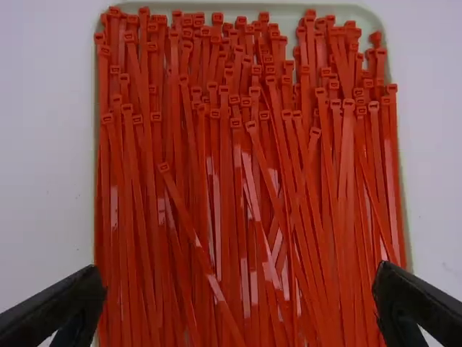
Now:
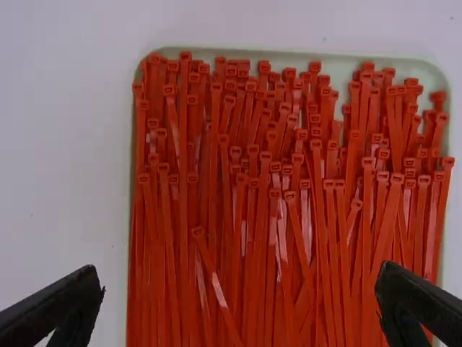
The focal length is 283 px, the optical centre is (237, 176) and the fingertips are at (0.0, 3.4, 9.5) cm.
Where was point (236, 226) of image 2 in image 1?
[201, 158]
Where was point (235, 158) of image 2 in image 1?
[196, 97]
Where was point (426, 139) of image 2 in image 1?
[370, 73]
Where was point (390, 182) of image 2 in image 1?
[342, 108]
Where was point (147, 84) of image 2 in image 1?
[108, 36]
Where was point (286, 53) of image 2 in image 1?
[237, 4]
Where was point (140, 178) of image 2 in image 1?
[104, 118]
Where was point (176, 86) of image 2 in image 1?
[136, 36]
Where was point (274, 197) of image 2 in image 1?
[236, 126]
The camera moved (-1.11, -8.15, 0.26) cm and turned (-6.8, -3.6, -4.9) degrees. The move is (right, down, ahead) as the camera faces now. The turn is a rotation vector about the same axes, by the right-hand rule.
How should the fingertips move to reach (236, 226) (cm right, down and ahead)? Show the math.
Match in image 1: (201, 158)
Lens distortion: small
Corrected for the turn = (201, 158) rotated by (6.8, 3.6, 4.9) degrees = (222, 122)
Disparity in y = 122 - 226 = -104 px
Pixels from centre = 122 - 176 = -54 px
Depth = (focal length * move down - pixels from centre * move ahead) / disparity = (283 * (-8.15) - (-54) * 0.26) / (-104) = (-2306.45 - (-14.04)) / (-104) = -2292.41 / (-104) = 22.0 cm
Right of the camera = (x - centre x) * depth / focal length = (236 - 237) * 22.0 / 283 = -0.1 cm
Down from the camera = (y - centre y) * depth / focal length = (226 - 176) * 22.0 / 283 = 3.9 cm
Offset = (right, down, depth) - fingertips = (-0.1, 3.9, 22.0) - (0.0, 3.4, 9.5) = (-0.1, 0.5, 12.5) cm
Between the fingers? no
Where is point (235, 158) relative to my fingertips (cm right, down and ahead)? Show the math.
Match in image 1: (196, 97)
Lens distortion: small
Corrected for the turn = (196, 97) rotated by (6.8, 3.6, 4.9) degrees = (221, 57)
Disparity in y = 57 - 158 = -101 px
Pixels from centre = 57 - 176 = -119 px
Depth = (focal length * move down - pixels from centre * move ahead) / disparity = (283 * (-8.15) - (-119) * 0.26) / (-101) = (-2306.45 - (-30.94)) / (-101) = -2275.51 / (-101) = 22.5 cm
Right of the camera = (x - centre x) * depth / focal length = (235 - 237) * 22.5 / 283 = -0.2 cm
Down from the camera = (y - centre y) * depth / focal length = (158 - 176) * 22.5 / 283 = -1.4 cm
Offset = (right, down, depth) - fingertips = (-0.2, -1.4, 22.5) - (0.0, 3.4, 9.5) = (-0.2, -4.8, 13.0) cm
Between the fingers? no
